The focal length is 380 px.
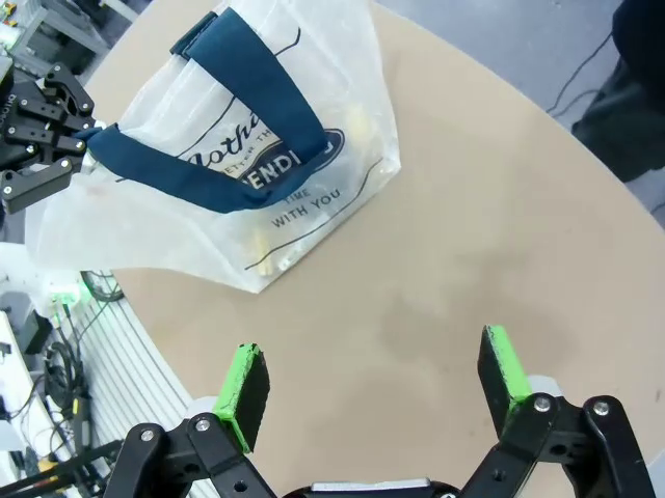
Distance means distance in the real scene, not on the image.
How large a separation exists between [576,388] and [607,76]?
57.81 inches

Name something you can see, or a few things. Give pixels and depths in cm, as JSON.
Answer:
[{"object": "bag", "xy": [260, 156], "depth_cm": 29.7}]

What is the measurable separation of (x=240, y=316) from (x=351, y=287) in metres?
0.155

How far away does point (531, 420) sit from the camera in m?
0.077

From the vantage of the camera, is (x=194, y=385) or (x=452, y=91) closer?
(x=452, y=91)

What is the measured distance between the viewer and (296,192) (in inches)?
14.65

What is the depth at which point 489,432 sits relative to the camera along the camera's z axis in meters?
0.378

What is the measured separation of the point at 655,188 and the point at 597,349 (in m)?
1.199

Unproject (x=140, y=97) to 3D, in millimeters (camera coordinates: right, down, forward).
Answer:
(-126, -105, 209)

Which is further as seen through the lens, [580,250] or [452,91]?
[452,91]

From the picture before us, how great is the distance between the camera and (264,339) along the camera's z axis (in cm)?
46.8

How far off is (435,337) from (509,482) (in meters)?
0.359

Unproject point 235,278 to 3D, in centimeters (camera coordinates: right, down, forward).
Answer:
(-11.8, 2.7, 44.3)

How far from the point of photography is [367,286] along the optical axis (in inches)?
17.19

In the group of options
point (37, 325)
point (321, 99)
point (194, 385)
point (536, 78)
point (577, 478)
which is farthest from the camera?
point (536, 78)

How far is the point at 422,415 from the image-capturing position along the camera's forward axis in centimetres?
40.3

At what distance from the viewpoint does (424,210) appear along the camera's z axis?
426 mm

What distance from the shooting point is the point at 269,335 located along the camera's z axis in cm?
46.6
